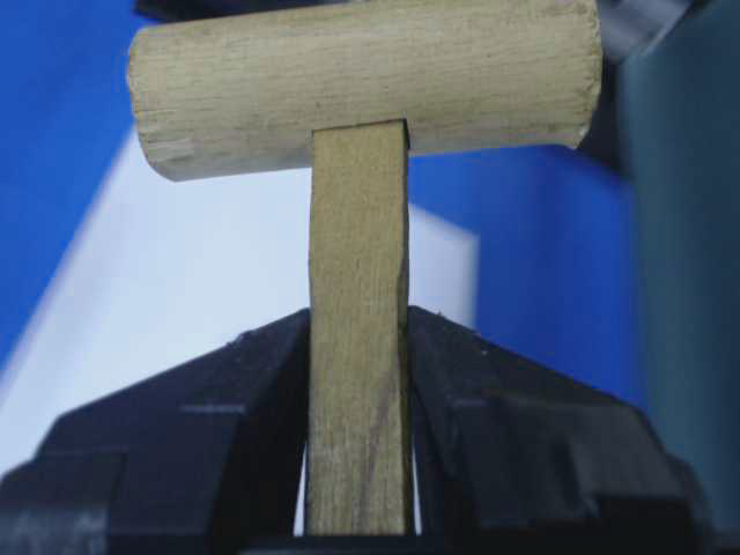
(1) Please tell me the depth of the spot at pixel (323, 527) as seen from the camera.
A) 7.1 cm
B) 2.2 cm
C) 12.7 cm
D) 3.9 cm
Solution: C
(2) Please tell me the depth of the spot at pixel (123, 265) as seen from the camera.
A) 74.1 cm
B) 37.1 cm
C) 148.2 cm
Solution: B
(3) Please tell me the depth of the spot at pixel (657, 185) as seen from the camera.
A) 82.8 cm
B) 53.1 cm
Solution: B
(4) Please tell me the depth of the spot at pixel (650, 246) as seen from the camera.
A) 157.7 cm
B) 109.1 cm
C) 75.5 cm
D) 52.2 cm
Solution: D
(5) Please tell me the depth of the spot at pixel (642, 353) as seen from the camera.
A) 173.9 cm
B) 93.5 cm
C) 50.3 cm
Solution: C
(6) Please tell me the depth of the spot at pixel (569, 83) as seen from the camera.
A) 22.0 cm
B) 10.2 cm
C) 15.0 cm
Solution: C
